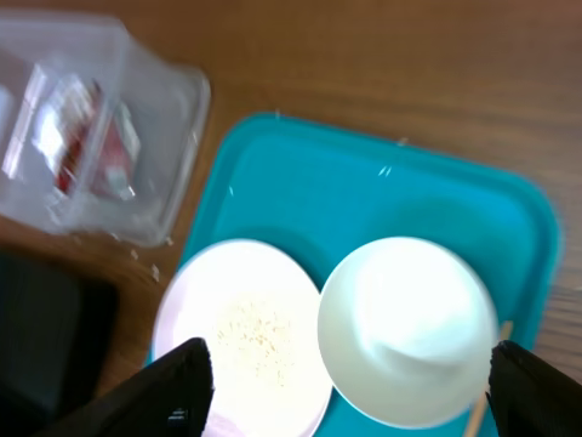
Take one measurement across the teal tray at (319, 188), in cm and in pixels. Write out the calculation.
Actual size ≈ 30.4 cm
Edge pixels: (209, 182), (556, 268)
Size in pixels = √((556 − 209)² + (268 − 182)²) = 357 px
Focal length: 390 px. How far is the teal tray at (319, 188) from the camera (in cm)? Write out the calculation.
Depth = focal length × actual size ÷ size in pixels = 390 × 30.4 ÷ 357 = 33.2 cm
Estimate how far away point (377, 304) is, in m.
0.30
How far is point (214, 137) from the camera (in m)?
0.41
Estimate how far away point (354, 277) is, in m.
0.28
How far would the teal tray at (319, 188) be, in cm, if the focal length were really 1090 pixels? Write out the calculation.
Depth = focal length × actual size ÷ size in pixels = 1090 × 30.4 ÷ 357 = 92.8 cm
